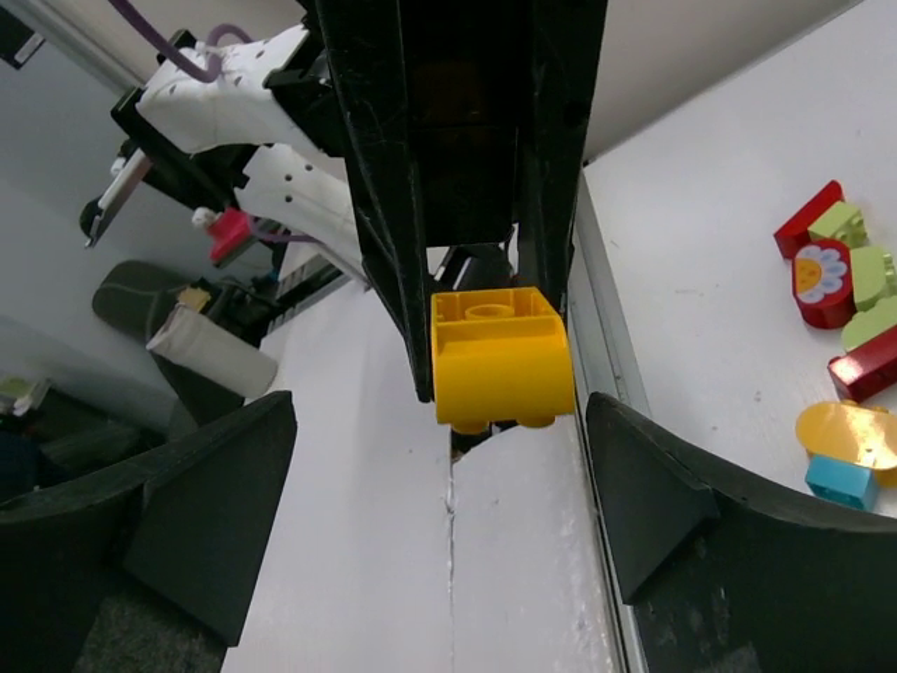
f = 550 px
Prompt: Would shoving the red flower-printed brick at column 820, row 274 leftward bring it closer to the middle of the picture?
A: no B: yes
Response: B

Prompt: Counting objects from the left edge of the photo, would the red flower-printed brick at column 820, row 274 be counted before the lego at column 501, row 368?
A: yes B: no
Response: B

